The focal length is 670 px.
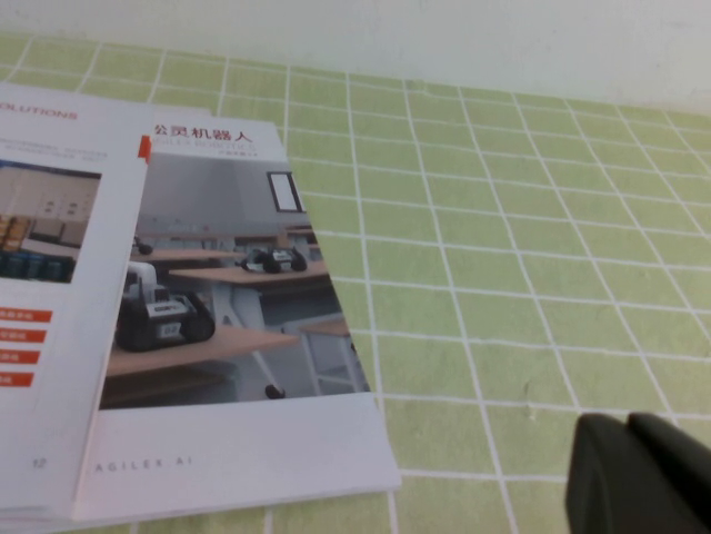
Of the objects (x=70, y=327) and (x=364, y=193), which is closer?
(x=70, y=327)

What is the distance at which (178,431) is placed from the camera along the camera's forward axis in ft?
0.961

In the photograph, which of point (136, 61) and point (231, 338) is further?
point (136, 61)

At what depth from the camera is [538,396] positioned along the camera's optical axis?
1.139 ft

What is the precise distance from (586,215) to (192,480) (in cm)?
34.1

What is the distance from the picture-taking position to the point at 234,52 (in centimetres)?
58.1

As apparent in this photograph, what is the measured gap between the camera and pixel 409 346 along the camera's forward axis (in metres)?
0.354

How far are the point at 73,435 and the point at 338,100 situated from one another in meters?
0.367

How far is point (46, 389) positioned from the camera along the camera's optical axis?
29.4cm

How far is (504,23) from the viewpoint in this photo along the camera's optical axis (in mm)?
591

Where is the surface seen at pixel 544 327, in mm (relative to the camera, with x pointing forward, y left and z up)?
(387, -109, -26)

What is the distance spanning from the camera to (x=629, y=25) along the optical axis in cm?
60.9

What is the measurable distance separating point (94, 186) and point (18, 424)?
0.175 metres

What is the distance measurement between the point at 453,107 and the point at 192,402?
37.9 centimetres

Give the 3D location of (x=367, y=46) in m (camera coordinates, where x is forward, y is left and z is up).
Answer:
(0.590, -0.011, 0.206)

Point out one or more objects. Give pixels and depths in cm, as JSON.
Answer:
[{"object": "booklet", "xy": [222, 300], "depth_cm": 35.9}]

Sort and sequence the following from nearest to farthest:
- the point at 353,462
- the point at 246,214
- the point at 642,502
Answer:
the point at 642,502
the point at 353,462
the point at 246,214

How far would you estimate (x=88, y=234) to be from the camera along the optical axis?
14.76 inches
